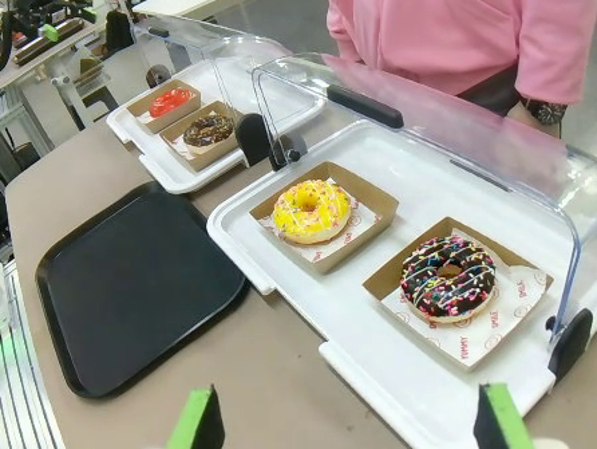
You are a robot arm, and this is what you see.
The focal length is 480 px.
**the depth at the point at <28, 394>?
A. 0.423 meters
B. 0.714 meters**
B. 0.714 meters

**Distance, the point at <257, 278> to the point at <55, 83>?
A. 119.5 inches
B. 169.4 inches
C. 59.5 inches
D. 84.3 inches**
D. 84.3 inches

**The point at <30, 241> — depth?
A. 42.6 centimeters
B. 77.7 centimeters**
B. 77.7 centimeters

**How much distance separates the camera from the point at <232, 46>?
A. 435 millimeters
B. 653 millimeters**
B. 653 millimeters

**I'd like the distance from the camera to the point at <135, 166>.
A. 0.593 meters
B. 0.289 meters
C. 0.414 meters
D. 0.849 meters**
D. 0.849 meters

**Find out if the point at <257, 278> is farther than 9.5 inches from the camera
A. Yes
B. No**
A. Yes

